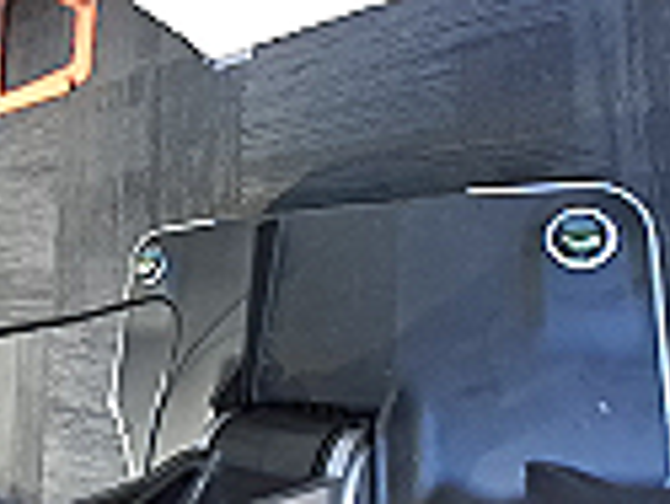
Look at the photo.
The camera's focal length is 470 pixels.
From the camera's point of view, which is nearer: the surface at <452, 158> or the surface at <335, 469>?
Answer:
The surface at <335, 469>
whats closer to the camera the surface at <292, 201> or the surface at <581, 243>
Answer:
The surface at <581, 243>
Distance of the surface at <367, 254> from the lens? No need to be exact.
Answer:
59 centimeters
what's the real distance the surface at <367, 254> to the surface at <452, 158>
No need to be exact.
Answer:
30 centimeters
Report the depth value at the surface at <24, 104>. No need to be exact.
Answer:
130 centimeters
